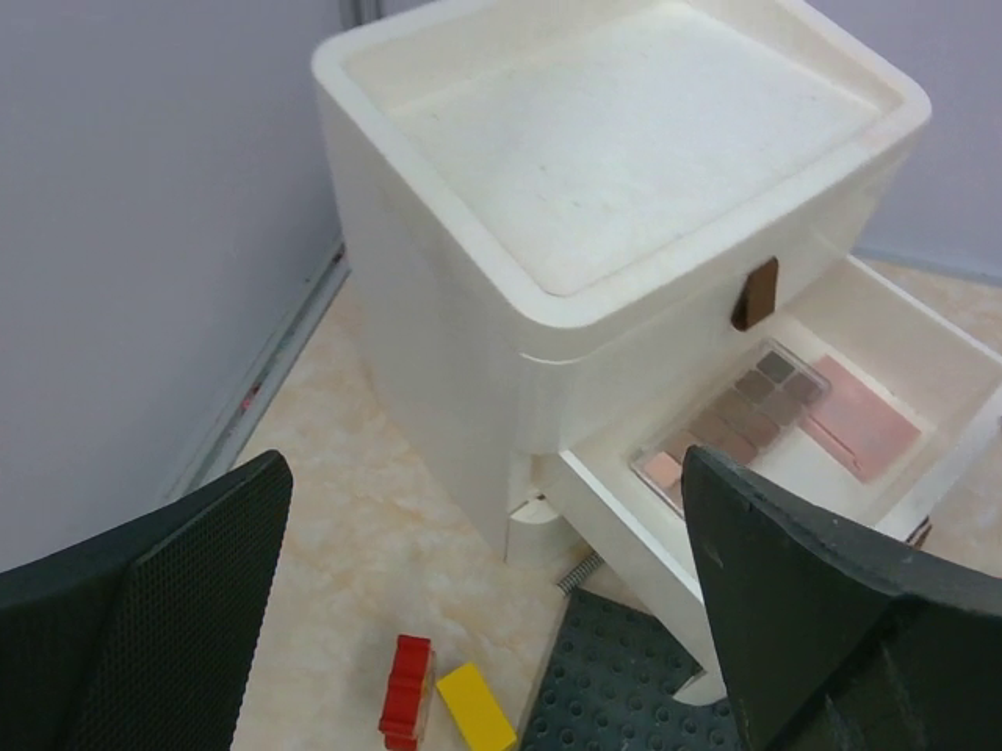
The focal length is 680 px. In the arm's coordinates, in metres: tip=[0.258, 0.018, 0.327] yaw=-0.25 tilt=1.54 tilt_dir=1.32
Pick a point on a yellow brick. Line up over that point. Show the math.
Yellow brick: at (481, 720)
Where the gripper would land: (474, 739)
Error right in the image ≈ 0.004 m
Error up in the image ≈ 0.006 m
Image right, in the arm's axes = (cos(yaw), sin(yaw)) = (cos(-0.25), sin(-0.25)) = (0.969, -0.247)
Image up, in the arm's axes = (-sin(yaw), cos(yaw)) = (0.247, 0.969)
Move = error right × image right + error up × image up = 0.004 × (0.969, -0.247) + 0.006 × (0.247, 0.969) = (0.005, 0.005) m
New position = tip + move = (0.258, 0.018) + (0.005, 0.005) = (0.263, 0.023) m
Distance to move = √(0.005² + 0.005²) = 0.007 m
Lined up to begin with (within 0.02 m)? 0.007 < 0.02, so yes
